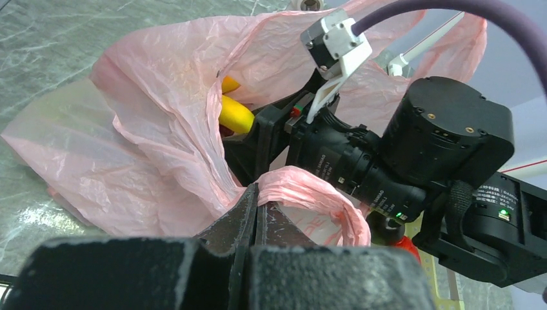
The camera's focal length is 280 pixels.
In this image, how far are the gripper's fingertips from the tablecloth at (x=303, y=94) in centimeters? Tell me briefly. I'd need a view that shows the tablecloth, and this one doesn't.
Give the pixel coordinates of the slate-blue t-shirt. This photo doesn't show any slate-blue t-shirt.
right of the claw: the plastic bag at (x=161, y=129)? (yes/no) No
